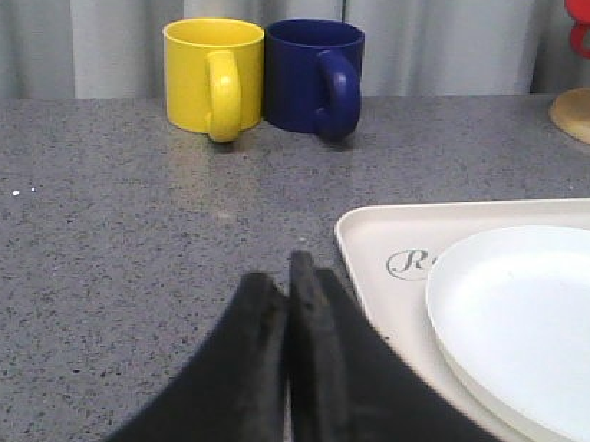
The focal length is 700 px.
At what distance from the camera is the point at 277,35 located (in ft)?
2.14

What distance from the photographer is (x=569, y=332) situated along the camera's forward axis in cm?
40.3

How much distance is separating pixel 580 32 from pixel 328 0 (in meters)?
0.22

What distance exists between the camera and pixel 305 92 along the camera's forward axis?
60.4 cm

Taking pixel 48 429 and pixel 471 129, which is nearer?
pixel 48 429

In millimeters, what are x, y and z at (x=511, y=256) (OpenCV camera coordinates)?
(138, 22, 454)

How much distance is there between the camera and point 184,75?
0.59 m

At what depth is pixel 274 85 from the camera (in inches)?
24.35

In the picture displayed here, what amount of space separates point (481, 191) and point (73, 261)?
1.003 feet

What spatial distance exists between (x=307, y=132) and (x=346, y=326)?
535mm

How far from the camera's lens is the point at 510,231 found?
0.46m

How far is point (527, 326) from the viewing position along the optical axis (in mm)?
405

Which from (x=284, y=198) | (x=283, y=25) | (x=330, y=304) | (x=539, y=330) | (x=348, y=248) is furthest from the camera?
(x=283, y=25)

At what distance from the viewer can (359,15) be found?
0.66 metres

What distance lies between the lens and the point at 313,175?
21.84 inches

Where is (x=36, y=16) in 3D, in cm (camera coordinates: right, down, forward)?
(-24.3, -19.2, 64.8)

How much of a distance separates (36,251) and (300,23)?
1.095ft

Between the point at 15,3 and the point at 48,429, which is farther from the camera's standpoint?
the point at 15,3

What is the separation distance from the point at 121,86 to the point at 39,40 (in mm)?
88

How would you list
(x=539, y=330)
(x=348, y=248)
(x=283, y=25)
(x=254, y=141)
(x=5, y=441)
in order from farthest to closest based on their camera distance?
(x=283, y=25), (x=254, y=141), (x=348, y=248), (x=539, y=330), (x=5, y=441)

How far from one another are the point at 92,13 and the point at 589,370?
496 millimetres

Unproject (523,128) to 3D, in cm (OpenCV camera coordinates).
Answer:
(21.3, -8.7, 65.8)
